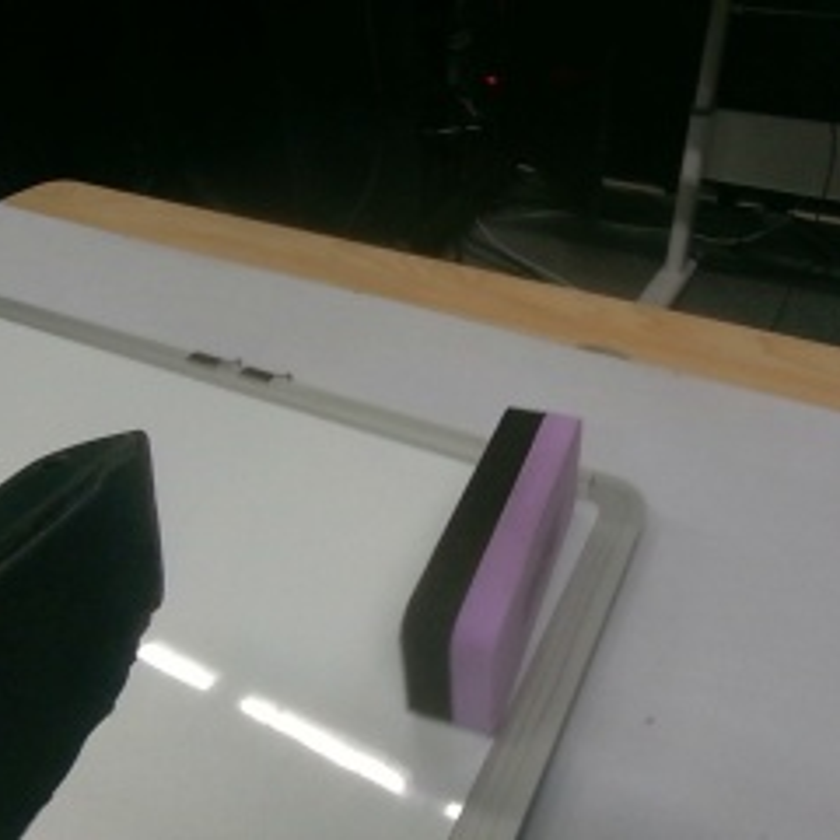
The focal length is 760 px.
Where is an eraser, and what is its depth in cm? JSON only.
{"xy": [481, 589], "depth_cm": 21.9}
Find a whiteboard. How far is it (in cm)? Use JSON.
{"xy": [264, 743], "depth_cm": 23.3}
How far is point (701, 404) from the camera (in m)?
0.381
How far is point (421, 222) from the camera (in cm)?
176.3
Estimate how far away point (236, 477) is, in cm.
32.7
